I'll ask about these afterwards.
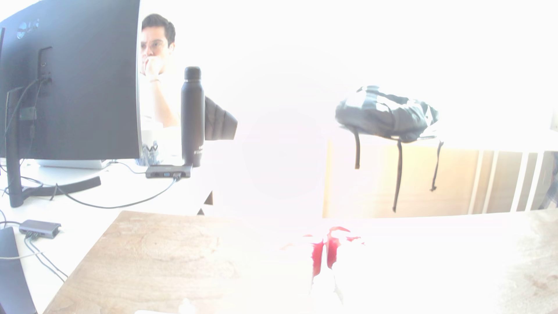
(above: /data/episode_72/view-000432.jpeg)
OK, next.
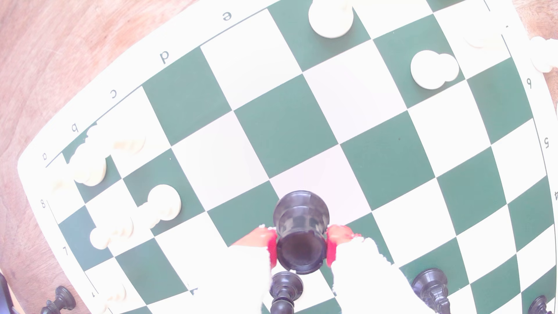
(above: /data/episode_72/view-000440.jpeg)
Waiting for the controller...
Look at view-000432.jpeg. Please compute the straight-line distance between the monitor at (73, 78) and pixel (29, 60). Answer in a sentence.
Measured in 3D, the distance from the monitor at (73, 78) to pixel (29, 60) is 17 centimetres.

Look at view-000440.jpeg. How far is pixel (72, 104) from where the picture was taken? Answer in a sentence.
Measured from the camera, pixel (72, 104) is 17 centimetres away.

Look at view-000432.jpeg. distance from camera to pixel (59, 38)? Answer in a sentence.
The picture puts pixel (59, 38) at a depth of 58 centimetres.

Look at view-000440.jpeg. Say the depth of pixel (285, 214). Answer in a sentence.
From where the picture was taken, pixel (285, 214) is about 12 centimetres away.

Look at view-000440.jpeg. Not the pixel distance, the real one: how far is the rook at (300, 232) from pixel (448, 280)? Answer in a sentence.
Going straight from the rook at (300, 232) to pixel (448, 280) covers 12 centimetres.

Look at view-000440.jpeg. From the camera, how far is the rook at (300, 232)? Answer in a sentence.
In camera coordinates, the rook at (300, 232) has a depth of 11 centimetres.

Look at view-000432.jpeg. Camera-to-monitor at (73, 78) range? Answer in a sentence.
The range from the camera to the monitor at (73, 78) is 62 centimetres.

